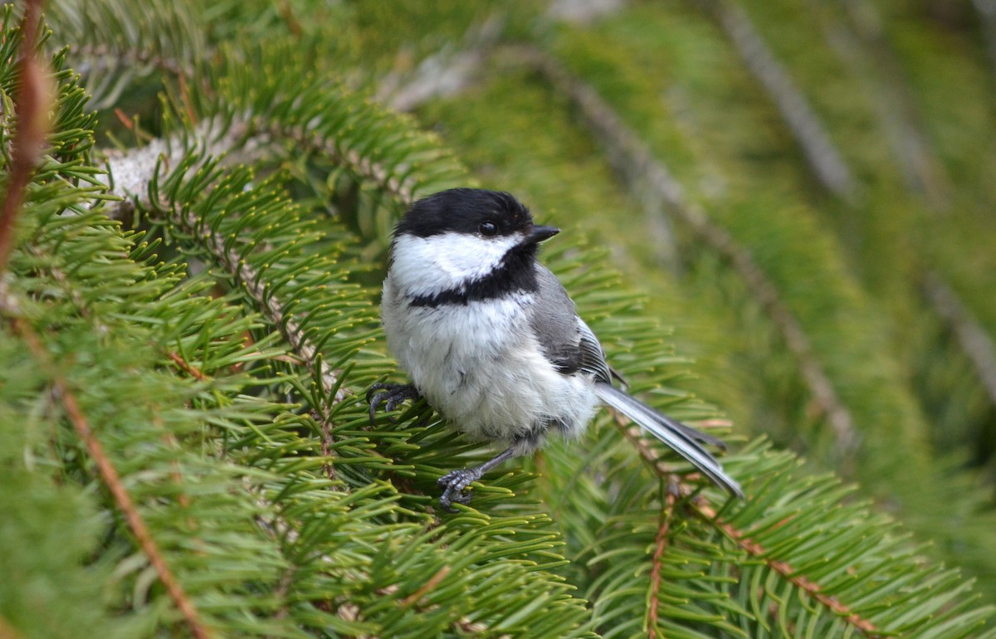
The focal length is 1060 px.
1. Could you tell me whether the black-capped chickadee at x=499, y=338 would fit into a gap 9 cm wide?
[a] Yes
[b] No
[a]
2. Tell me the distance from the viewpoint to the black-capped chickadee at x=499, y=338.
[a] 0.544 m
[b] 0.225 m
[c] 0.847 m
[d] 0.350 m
[b]
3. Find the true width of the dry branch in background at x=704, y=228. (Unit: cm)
0.6 cm
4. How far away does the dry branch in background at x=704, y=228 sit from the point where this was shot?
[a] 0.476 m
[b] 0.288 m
[b]
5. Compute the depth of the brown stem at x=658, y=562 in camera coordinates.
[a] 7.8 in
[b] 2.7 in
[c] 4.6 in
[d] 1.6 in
[a]
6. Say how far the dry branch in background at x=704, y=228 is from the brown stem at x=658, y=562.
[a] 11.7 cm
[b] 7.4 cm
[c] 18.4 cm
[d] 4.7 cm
[a]
